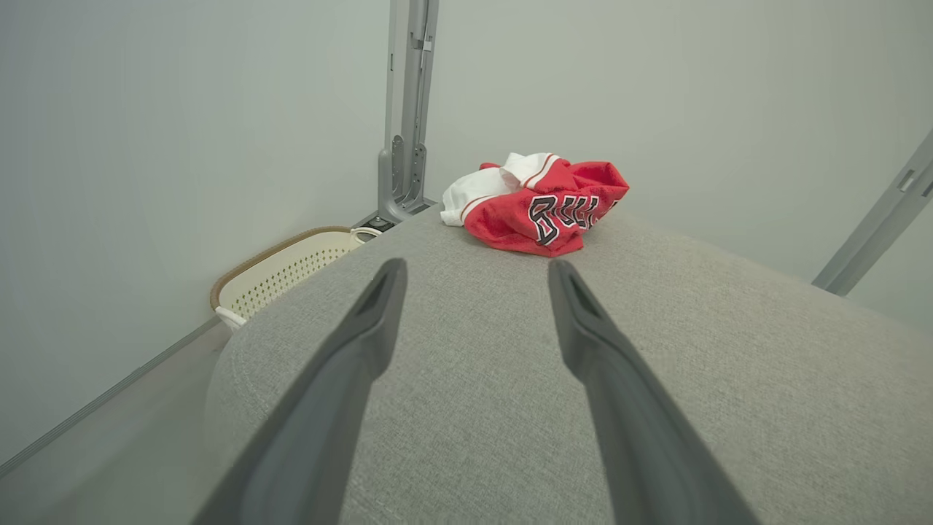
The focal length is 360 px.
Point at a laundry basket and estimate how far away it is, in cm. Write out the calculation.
Location: (285, 270)
Edge pixels: (214, 311), (343, 227)
Apparent size = sqrt((343 - 214)**2 + (311 - 227)**2) = 154 px
True size ~ 27.2 cm
Distance = focal length * true size / apparent size = 360 * 27.2 / 154 = 63.6 cm
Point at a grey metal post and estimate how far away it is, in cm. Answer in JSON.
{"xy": [410, 110], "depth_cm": 83.5}
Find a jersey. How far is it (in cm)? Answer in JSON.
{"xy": [542, 208], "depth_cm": 34.2}
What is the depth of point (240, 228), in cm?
55.9
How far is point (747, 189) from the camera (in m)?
0.64
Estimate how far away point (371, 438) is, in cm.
19.9
